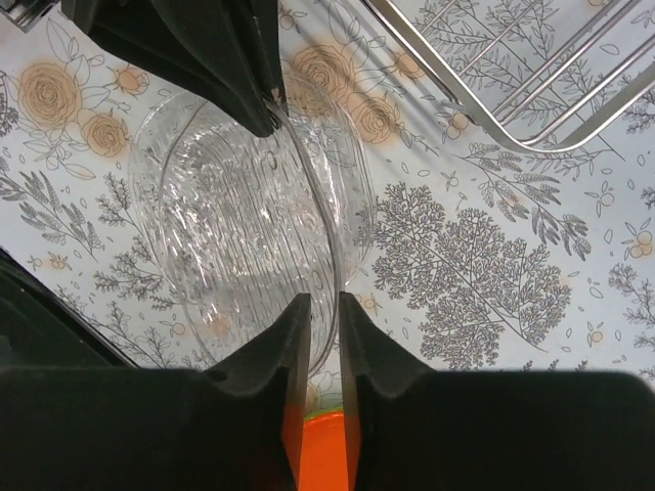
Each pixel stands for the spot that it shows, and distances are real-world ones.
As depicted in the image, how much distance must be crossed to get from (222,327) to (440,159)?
186mm

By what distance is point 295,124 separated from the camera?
249 mm

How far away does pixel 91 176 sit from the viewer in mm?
263

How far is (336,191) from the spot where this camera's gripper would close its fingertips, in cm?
12.2

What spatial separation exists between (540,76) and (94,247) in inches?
12.06

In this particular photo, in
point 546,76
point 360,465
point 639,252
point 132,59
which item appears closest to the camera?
point 360,465

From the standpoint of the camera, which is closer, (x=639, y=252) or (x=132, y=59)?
(x=132, y=59)

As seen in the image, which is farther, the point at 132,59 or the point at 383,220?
the point at 383,220

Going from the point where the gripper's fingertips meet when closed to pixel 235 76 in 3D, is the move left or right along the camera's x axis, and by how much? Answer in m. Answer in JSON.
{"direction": "left", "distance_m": 0.031}

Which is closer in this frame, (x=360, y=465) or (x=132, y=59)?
(x=360, y=465)

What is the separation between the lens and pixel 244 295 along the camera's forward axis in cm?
27.8

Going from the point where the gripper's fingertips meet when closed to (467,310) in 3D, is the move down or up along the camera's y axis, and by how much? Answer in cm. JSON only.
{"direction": "down", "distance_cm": 2.2}

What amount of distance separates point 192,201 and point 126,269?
0.230ft

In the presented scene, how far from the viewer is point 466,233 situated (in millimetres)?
260

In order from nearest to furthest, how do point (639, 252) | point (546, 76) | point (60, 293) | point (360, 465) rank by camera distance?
1. point (360, 465)
2. point (546, 76)
3. point (639, 252)
4. point (60, 293)

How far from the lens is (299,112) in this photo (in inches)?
9.72

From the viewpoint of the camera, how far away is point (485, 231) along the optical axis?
0.259m

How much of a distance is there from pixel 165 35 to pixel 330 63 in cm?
12.0

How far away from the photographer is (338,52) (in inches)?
9.36

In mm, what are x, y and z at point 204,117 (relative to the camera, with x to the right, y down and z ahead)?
(-77, -83, 250)

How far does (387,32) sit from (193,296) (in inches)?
8.26

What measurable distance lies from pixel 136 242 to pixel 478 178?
0.229 m

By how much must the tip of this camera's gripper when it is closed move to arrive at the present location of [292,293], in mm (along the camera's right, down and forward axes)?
(-23, 10, 126)

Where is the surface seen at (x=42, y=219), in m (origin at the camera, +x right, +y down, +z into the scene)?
(-0.195, -0.021, 0.271)

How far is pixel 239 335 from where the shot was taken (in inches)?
11.22

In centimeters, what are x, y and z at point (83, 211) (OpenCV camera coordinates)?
(-16.5, -2.6, 26.9)

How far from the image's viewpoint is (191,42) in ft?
0.384
